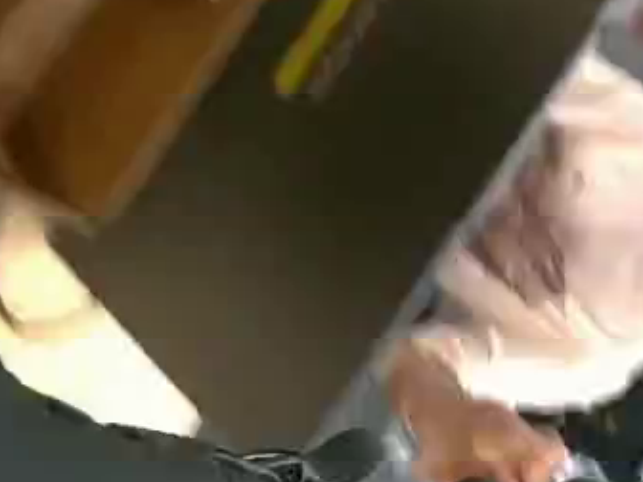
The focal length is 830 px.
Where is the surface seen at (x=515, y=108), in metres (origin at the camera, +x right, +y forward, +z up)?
(0.075, 0.315, 0.052)

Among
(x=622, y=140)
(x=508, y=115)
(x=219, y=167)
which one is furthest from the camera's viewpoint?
(x=622, y=140)

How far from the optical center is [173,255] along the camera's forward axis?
0.411 m

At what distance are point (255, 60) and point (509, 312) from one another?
0.634 m

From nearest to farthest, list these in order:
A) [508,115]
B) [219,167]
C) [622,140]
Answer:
[508,115], [219,167], [622,140]

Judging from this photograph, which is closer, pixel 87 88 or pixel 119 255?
pixel 87 88

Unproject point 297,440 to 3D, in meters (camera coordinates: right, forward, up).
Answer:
(-0.008, 0.322, -0.077)

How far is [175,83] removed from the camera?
0.319m

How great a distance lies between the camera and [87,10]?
0.350 meters

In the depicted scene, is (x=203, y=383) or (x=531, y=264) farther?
(x=531, y=264)

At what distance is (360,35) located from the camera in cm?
38.5

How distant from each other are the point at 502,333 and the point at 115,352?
0.494 meters

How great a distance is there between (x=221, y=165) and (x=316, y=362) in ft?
0.408

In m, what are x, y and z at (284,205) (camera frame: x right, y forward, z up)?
(-0.015, 0.375, 0.015)

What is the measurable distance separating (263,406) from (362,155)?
4.39 inches

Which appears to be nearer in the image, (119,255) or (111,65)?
(111,65)

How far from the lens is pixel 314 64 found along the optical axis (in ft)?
1.304

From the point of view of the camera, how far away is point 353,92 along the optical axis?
0.375 m

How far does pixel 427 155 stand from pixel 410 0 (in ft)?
0.272

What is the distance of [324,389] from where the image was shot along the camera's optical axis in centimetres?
32.4

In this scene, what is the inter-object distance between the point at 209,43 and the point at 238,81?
0.368 feet

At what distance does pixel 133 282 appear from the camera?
1.381 feet

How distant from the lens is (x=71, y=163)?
1.084ft
